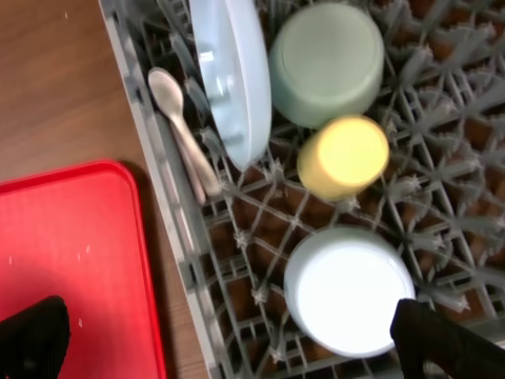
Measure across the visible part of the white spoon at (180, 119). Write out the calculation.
Real size ≈ 15.4 cm
Edge pixels: (155, 68), (218, 194)
Apparent size = √((218 - 155)² + (194 - 68)²) = 141 px
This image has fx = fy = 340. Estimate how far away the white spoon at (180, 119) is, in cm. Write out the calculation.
Depth = focal length × real size / apparent size = 340 × 15.4 / 141 = 37.1 cm
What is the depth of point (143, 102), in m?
0.35
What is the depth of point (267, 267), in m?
0.39
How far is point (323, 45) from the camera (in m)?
0.31
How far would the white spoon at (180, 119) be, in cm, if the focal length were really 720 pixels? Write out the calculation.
Depth = focal length × real size / apparent size = 720 × 15.4 / 141 = 78.6 cm
